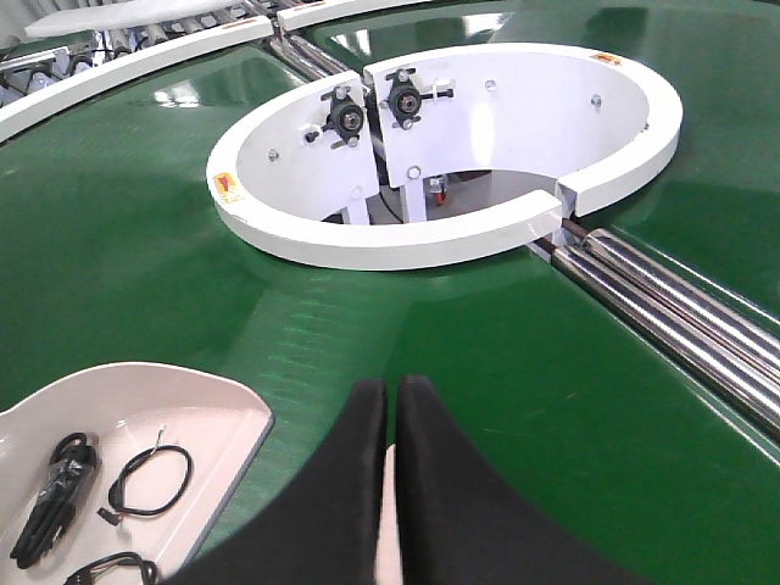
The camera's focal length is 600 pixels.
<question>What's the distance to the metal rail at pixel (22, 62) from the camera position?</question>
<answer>roughly 1644 mm</answer>
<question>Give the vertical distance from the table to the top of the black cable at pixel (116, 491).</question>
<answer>roughly 21 mm</answer>
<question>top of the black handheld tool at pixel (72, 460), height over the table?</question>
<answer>roughly 24 mm</answer>
